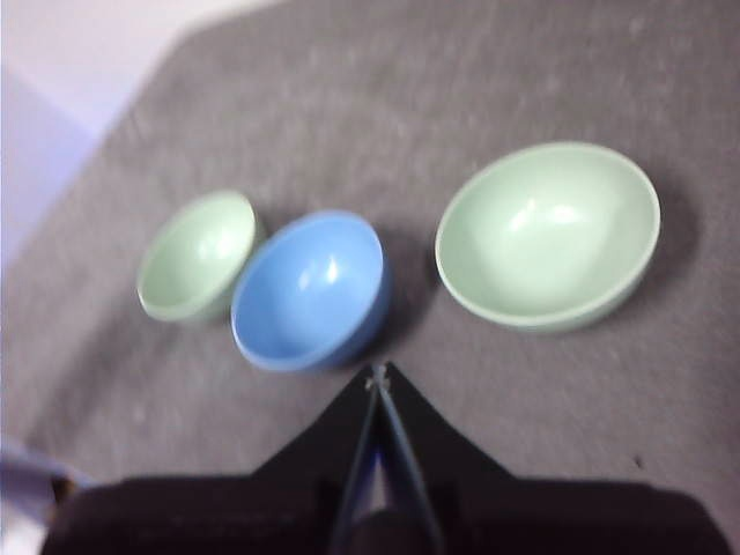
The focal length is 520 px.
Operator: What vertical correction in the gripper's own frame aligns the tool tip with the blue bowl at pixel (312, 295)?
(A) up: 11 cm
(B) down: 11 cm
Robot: B
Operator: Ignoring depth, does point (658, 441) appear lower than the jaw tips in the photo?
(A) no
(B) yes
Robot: B
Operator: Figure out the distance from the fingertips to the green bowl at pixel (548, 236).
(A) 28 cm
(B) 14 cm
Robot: A
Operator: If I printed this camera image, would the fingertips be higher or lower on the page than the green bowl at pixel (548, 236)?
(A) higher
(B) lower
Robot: B
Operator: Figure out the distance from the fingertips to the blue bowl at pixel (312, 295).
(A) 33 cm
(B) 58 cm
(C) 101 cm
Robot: A
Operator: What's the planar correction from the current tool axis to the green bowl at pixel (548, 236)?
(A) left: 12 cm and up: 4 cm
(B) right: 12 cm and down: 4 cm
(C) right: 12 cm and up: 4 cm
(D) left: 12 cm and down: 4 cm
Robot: B
